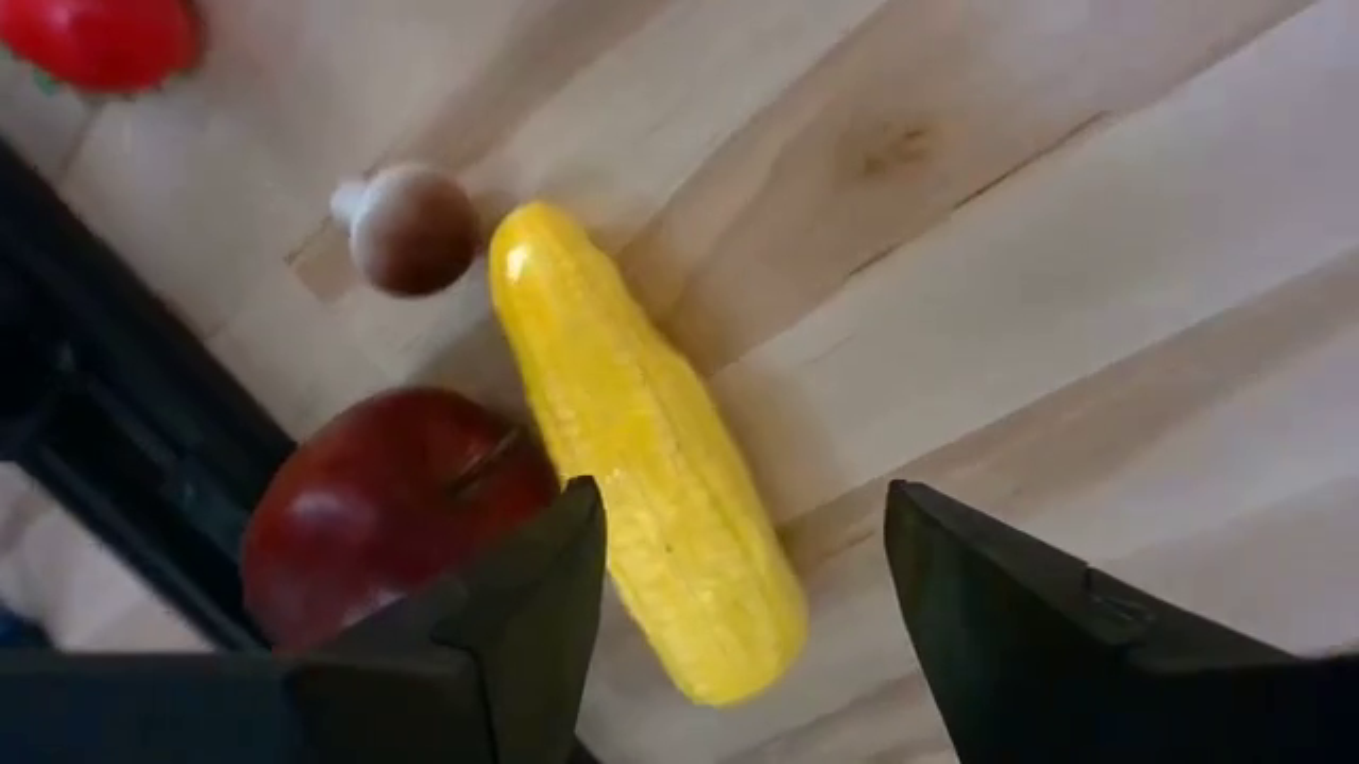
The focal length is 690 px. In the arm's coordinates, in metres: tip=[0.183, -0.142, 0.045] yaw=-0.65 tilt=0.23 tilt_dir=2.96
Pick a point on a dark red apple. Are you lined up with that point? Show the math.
Dark red apple: pixel (387, 514)
Where the gripper would land: (782, 358)
Error right in the image ≈ -0.077 m
Error up in the image ≈ -0.021 m
Image right, in the arm's axes = (cos(yaw), sin(yaw)) = (cos(-0.65), sin(-0.65)) = (0.796, -0.605)
Image up, in the arm's axes = (-sin(yaw), cos(yaw)) = (0.605, 0.796)
Move = error right · image right + error up · image up = -0.077 · (0.796, -0.605) + (-0.021) · (0.605, 0.796) = (-0.074, 0.030) m
Target = tip + move = (0.183, -0.142) + (-0.074, 0.030) = (0.109, -0.112) m
Length of the move = √((-0.074)² + 0.030²) = 0.080 m
Lined up (within 0.02 m)? 0.080 ≥ 0.02, so no
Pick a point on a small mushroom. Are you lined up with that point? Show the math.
Small mushroom: pixel (408, 230)
Where the gripper would land: (782, 358)
Error right in the image ≈ -0.081 m
Error up in the image ≈ 0.032 m
Image right, in the arm's axes = (cos(yaw), sin(yaw)) = (cos(-0.65), sin(-0.65)) = (0.796, -0.605)
Image up, in the arm's axes = (-sin(yaw), cos(yaw)) = (0.605, 0.796)
Move = error right · image right + error up · image up = -0.081 · (0.796, -0.605) + 0.032 · (0.605, 0.796) = (-0.045, 0.074) m
Target = tip + move = (0.183, -0.142) + (-0.045, 0.074) = (0.138, -0.068) m
Length of the move = √((-0.045)² + 0.074²) = 0.087 m
Lined up (within 0.02 m)? 0.087 ≥ 0.02, so no
